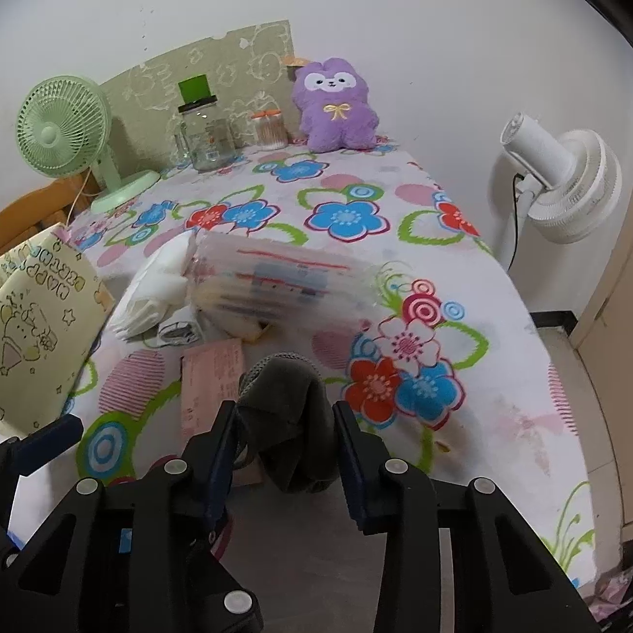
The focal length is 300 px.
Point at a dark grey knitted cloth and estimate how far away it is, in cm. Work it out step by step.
Position in the image: (289, 418)
Edge pixels: (244, 432), (333, 416)
Span in pixels = sqrt((333 - 244)^2 + (432 - 416)^2) = 90 px
True span: about 3.1 cm
Distance from the camera = focal length * true span / span in pixels = 300 * 3.1 / 90 = 10.3 cm
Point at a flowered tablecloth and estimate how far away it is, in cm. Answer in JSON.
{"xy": [457, 252], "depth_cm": 21.1}
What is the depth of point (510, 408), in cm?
12.4
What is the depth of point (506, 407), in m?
0.125
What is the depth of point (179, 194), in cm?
42.8
